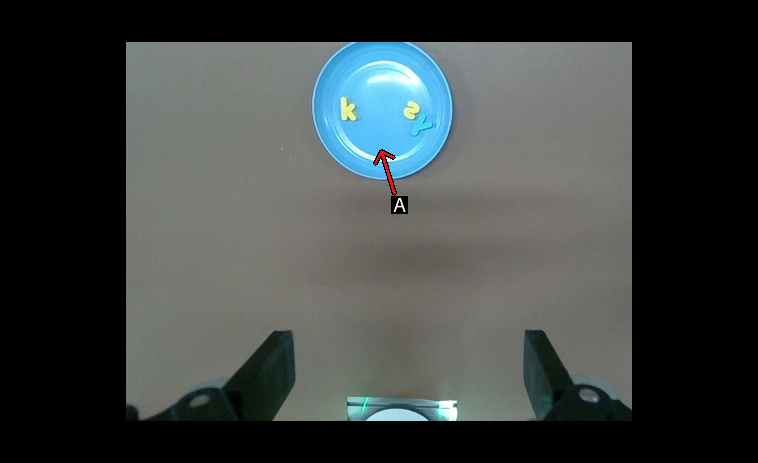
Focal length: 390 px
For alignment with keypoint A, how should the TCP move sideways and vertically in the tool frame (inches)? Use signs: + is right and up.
-2.7, 3.4

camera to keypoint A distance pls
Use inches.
22.8

